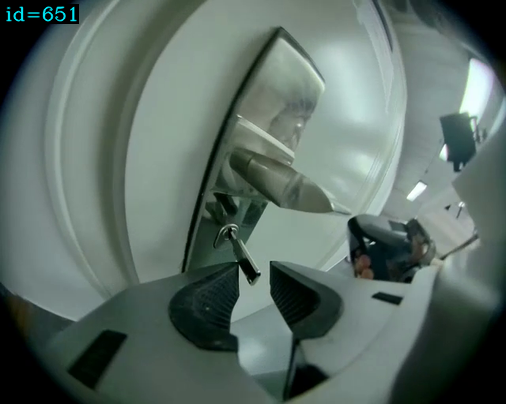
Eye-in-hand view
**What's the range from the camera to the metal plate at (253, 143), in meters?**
About 0.117 m

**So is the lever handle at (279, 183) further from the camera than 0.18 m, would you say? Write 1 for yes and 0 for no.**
0

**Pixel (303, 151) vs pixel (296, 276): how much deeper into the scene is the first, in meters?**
About 0.093 m

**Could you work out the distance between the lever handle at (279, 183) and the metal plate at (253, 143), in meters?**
About 0.054 m

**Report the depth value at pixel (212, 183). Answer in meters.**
About 0.120 m

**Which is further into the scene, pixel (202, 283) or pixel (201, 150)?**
Pixel (201, 150)

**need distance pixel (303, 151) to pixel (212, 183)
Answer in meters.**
About 0.140 m

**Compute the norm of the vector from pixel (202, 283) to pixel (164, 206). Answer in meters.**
About 0.080 m

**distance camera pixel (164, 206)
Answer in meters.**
About 0.099 m

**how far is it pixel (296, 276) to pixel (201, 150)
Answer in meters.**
About 0.125 m

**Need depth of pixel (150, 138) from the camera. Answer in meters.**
About 0.069 m

